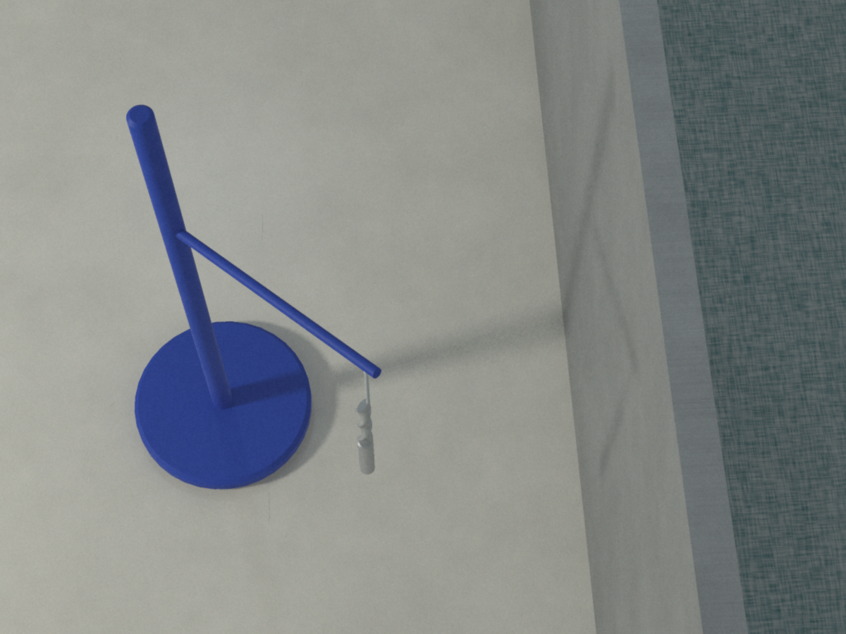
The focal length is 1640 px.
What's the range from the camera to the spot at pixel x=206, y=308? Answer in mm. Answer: 1010 millimeters
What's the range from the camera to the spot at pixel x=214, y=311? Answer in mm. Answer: 1199 millimeters
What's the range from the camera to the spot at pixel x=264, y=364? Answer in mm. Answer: 1167 millimeters
